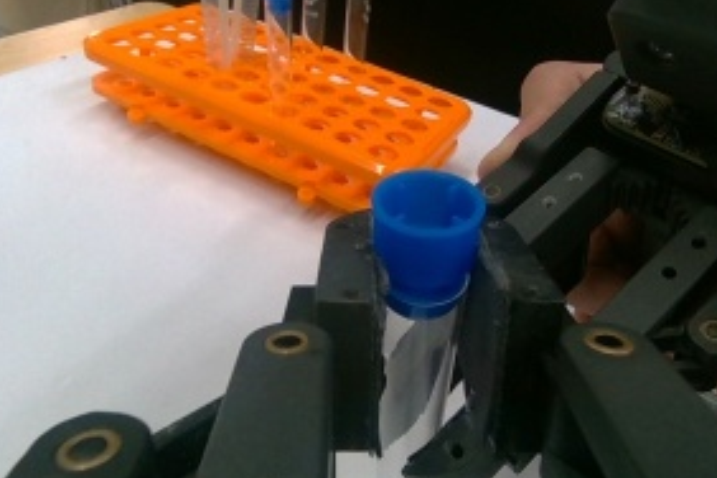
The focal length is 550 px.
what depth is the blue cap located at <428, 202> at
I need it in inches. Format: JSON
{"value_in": 3.9}
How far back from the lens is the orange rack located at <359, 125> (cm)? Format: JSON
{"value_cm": 33.7}
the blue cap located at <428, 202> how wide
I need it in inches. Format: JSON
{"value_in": 0.6}
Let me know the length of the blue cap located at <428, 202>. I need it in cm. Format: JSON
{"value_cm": 2.5}
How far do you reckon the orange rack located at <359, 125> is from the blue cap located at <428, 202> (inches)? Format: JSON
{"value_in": 9.8}
